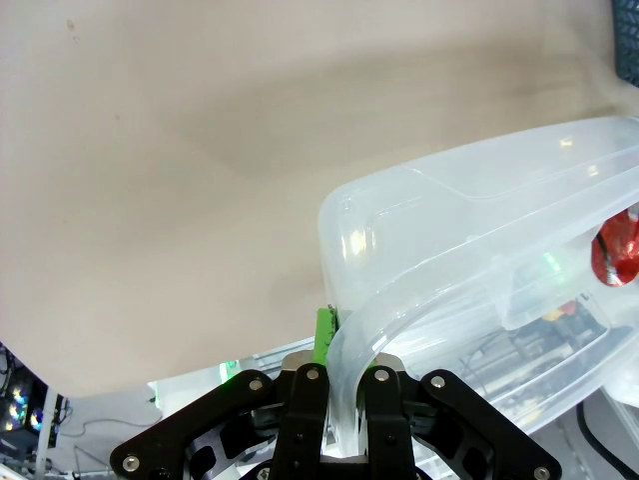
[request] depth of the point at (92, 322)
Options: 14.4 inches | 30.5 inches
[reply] 14.4 inches
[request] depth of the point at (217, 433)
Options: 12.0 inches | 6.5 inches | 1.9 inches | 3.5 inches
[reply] 3.5 inches
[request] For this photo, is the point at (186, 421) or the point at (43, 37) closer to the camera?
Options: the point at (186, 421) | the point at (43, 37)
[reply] the point at (186, 421)
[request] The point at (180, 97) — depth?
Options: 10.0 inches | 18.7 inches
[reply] 10.0 inches
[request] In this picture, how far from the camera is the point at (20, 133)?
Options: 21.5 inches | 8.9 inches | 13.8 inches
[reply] 8.9 inches
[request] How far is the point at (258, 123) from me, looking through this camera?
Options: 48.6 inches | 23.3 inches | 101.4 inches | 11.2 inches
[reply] 11.2 inches
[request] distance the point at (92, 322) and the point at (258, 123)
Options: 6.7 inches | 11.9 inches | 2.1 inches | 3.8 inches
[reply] 11.9 inches
